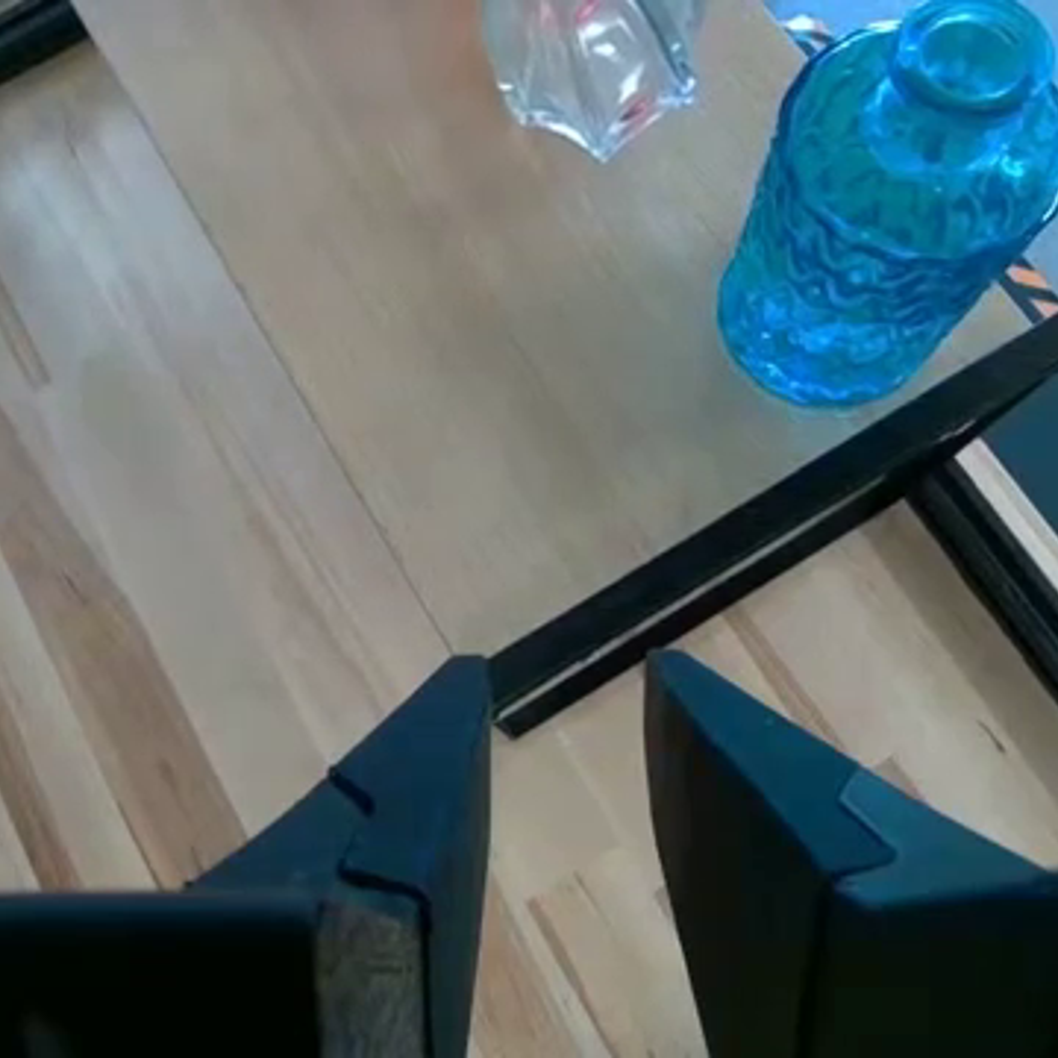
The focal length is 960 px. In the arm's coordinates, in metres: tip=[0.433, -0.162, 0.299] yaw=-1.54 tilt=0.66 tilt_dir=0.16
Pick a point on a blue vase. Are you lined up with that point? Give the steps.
Blue vase: pixel (918, 163)
Going straight down, the gripper lands at: (574, 785)
Error right in the picture ≈ 0.073 m
Error up in the picture ≈ 0.113 m
Picture right, in the arm's axes = (cos(yaw), sin(yaw)) = (cos(-1.54), sin(-1.54)) = (0.031, -1.000)
Picture up, in the arm's axes = (-sin(yaw), cos(yaw)) = (1.000, 0.031)
Move = error right × picture right + error up × picture up = 0.073 × (0.031, -1.000) + 0.113 × (1.000, 0.031) = (0.115, -0.069) m
New position = tip + move = (0.433, -0.162) + (0.115, -0.069) = (0.548, -0.231) m
Length of the move = √(0.115² + (-0.069)²) = 0.134 m
Lined up (within 0.02 m)? 0.134 ≥ 0.02, so no
